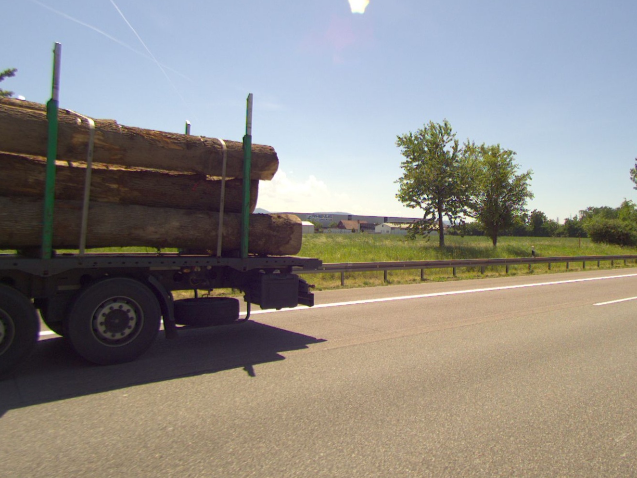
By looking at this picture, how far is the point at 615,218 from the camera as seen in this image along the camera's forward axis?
4083cm

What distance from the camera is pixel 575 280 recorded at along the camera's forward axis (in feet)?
57.1

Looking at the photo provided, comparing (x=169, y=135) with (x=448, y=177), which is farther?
(x=448, y=177)

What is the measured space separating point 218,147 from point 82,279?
7.83 feet

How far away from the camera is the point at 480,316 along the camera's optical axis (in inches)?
357

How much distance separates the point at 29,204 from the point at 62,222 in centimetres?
36

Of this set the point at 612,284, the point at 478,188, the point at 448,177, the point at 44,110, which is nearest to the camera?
the point at 44,110

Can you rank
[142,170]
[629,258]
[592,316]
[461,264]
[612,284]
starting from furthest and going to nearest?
[629,258] → [461,264] → [612,284] → [592,316] → [142,170]

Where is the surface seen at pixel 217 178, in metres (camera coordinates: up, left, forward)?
(0.86, 1.48, 7.24)

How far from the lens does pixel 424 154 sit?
27349 mm

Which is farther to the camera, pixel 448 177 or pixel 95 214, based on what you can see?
pixel 448 177

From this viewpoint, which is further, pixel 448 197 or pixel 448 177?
pixel 448 197

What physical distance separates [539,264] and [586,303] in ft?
56.6

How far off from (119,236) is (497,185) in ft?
100.0

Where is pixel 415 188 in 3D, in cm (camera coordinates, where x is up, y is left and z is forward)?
(280, -563, 2720)

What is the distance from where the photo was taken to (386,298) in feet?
39.0

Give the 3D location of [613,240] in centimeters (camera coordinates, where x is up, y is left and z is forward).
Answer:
(-14, -2701, 4154)

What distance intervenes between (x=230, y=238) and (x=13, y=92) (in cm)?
321

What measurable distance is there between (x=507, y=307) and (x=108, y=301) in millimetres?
7894

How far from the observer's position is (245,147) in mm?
7020

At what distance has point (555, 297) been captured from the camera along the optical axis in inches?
471

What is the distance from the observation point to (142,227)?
6207 millimetres

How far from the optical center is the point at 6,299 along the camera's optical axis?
5469 mm
